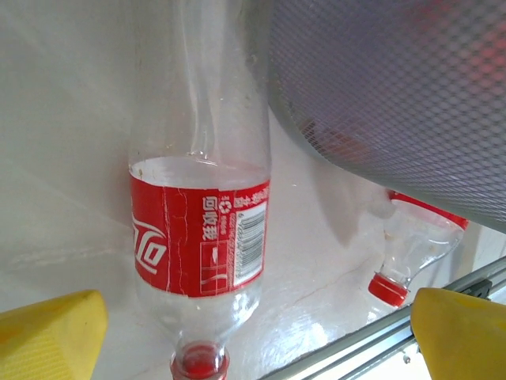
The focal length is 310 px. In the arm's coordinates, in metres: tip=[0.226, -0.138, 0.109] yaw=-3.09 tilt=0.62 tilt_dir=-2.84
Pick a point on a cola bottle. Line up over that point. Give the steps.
Cola bottle: pixel (198, 246)
Spot straight below the gripper: (208, 259)
Error right in the image ≈ -0.003 m
Error up in the image ≈ 0.005 m
Image right, in the arm's axes = (cos(yaw), sin(yaw)) = (cos(-3.09), sin(-3.09)) = (-0.999, -0.052)
Image up, in the arm's axes = (-sin(yaw), cos(yaw)) = (0.052, -0.999)
Move = error right × image right + error up × image up = -0.003 × (-0.999, -0.052) + 0.005 × (0.052, -0.999) = (0.003, -0.005) m
New position = tip + move = (0.226, -0.138) + (0.003, -0.005) = (0.229, -0.143) m
Distance to move = √(0.003² + (-0.005)²) = 0.006 m
Lined up to begin with (within 0.02 m)? 0.006 < 0.02, so yes
